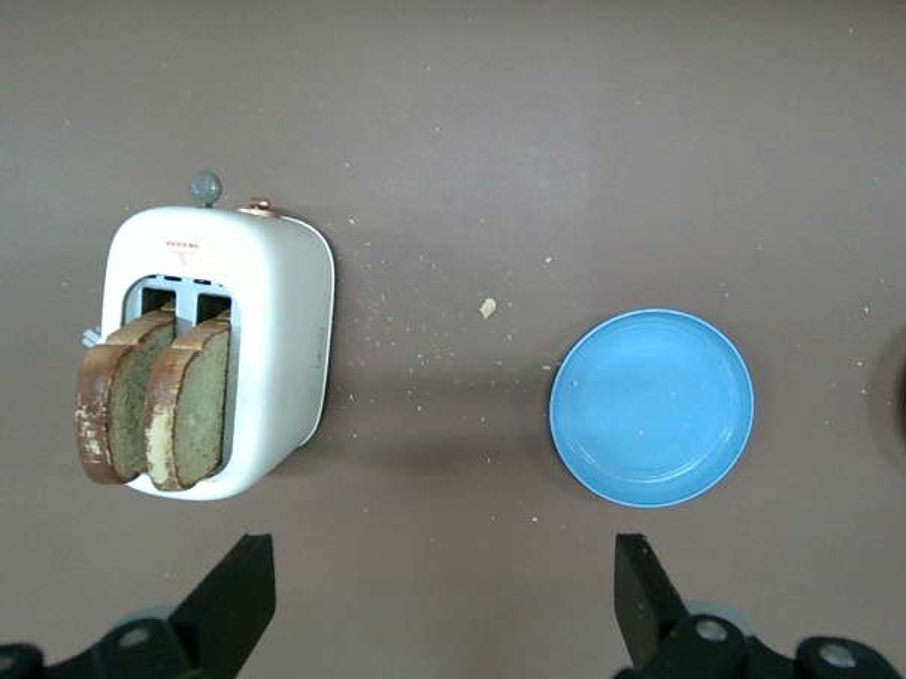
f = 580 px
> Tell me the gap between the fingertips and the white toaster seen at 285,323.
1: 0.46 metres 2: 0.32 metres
2: 0.32 metres
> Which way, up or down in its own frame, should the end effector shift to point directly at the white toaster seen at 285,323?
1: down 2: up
2: up
